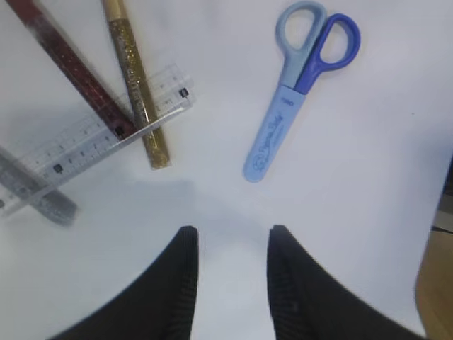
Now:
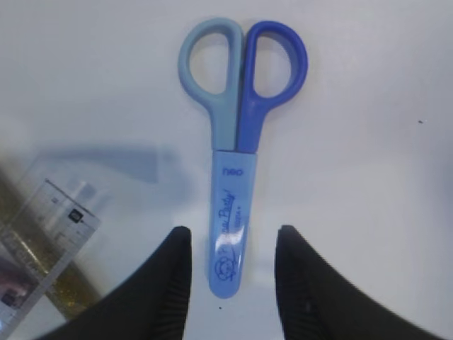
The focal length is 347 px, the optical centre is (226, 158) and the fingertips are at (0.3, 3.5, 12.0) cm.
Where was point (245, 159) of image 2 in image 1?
[298, 97]
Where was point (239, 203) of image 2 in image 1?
[284, 123]
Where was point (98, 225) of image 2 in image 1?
[194, 104]
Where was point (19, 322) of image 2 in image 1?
[120, 149]
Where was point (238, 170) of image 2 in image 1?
[291, 102]
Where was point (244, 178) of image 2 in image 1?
[292, 109]
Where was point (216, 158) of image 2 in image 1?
[280, 89]
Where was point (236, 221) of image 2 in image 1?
[278, 134]
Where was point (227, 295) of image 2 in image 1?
[254, 180]
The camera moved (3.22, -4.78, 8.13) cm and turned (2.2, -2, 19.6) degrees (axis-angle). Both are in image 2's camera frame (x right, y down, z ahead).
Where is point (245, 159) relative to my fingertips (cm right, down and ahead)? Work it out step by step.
Match in image 1: (298, 97)
Lens distortion: small
With the camera's turn undone = (298, 97) rotated by (-2.2, 2, -19.6) degrees = (287, 87)
Parallax in y = 87 − 159 = -72 px
Pixels from centre = 87 − 158 = -71 px
Depth = (focal length × move down − pixels from centre × move ahead) ÷ parallax = (347 × (-4.78) − (-71) × 8.13) ÷ (-72) = (-1658.66 − (-577.23)) ÷ (-72) = -1081.43 ÷ (-72) = 15.0 cm
Right of the camera = (x − centre x) × depth ÷ focal length = (245 − 226) × 15.0 ÷ 347 = 0.8 cm
Down from the camera = (y − centre y) × depth ÷ focal length = (159 − 158) × 15.0 ÷ 347 = 0.0 cm
From the fingertips = (right, down, depth) − fingertips = (0.8, 0.0, 15.0) − (0.3, 3.5, 12.0) = (0.5, -3.5, 3.0) cm
Would closing now pinch that exact spot? no
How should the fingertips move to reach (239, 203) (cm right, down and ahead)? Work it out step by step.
Match in image 1: (284, 123)
Lens distortion: small
With the camera's turn undone = (284, 123) rotated by (-2.2, 2, -19.6) degrees = (283, 117)
Parallax in y = 117 − 203 = -86 px
Pixels from centre = 117 − 158 = -41 px
Depth = (focal length × move down − pixels from centre × move ahead) ÷ parallax = (347 × (-4.78) − (-41) × 8.13) ÷ (-86) = (-1658.66 − (-333.33)) ÷ (-86) = -1325.33 ÷ (-86) = 15.4 cm
Right of the camera = (x − centre x) × depth ÷ focal length = (239 − 226) × 15.4 ÷ 347 = 0.6 cm
Down from the camera = (y − centre y) × depth ÷ focal length = (203 − 158) × 15.4 ÷ 347 = 2.0 cm
From the fingertips = (right, down, depth) − fingertips = (0.6, 2.0, 15.4) − (0.3, 3.5, 12.0) = (0.3, -1.5, 3.4) cm
Would closing now pinch that exact spot? no
